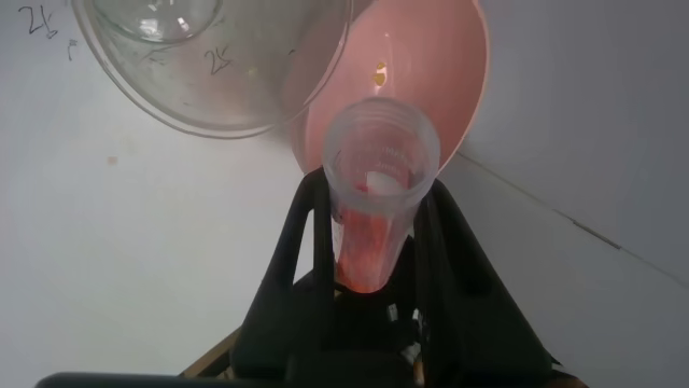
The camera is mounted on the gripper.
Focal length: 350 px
1. Give a pixel on a pink bowl, and its distance along the optical axis in cm. Not visible? Then just say None.
[432, 74], 26 cm
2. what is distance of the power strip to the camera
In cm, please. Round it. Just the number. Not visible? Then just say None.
None
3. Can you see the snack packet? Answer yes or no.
No
